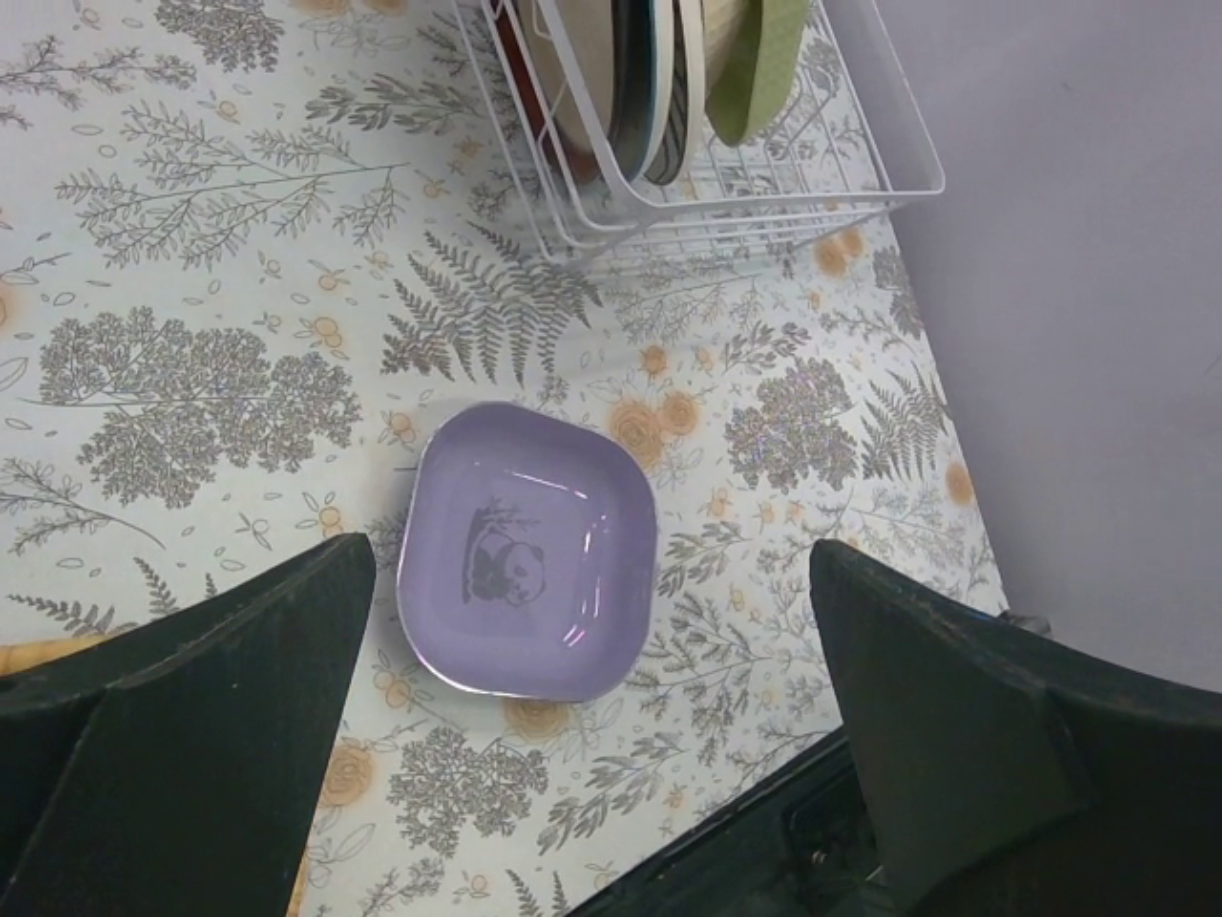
Suppose the image is cut in two down the middle and only the left piece is saved. Is the part of the rack at column 846, row 153 in the saved piece?
1. yes 2. no
Answer: 2
Which way should the rack at column 846, row 153 be pushed to move it toward the middle of the photo, left or right?
1. left 2. right
Answer: 1
